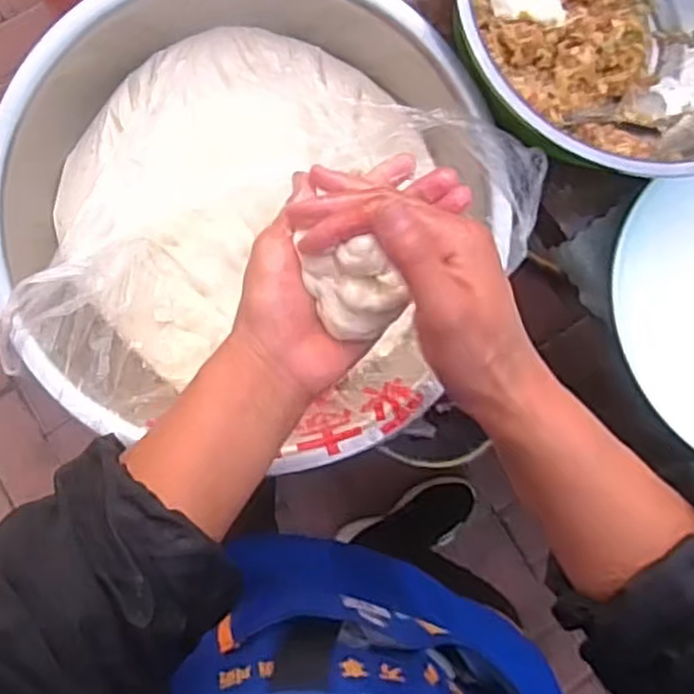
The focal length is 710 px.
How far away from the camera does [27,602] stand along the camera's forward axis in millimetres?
308

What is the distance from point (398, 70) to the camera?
54.5cm

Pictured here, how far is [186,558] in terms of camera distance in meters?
0.340

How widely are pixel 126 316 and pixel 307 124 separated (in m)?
0.208

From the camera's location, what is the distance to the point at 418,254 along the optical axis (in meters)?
0.312

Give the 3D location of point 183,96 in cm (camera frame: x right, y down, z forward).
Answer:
(-13.2, -20.3, 54.1)

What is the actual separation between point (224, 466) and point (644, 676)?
196 mm

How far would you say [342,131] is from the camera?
546 mm

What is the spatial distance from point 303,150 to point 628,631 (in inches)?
14.62

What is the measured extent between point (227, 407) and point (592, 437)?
167 millimetres

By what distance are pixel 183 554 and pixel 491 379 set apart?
0.161 meters

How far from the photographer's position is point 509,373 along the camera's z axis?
34.0 centimetres

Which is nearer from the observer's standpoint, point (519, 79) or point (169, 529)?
point (169, 529)

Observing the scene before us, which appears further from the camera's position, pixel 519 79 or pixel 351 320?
pixel 519 79

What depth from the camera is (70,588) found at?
0.311m

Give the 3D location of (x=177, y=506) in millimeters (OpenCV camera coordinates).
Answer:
(-80, 72, 338)

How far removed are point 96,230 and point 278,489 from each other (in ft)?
2.736

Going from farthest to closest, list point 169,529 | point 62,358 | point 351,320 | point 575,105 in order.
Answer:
point 575,105 > point 62,358 > point 351,320 > point 169,529

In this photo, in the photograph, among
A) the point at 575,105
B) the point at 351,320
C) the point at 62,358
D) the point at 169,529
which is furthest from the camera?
the point at 575,105

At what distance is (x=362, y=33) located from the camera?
54.2 centimetres

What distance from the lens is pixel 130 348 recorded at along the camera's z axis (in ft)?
1.719

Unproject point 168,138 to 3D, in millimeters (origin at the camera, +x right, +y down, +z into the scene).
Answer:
(-144, -168, 542)
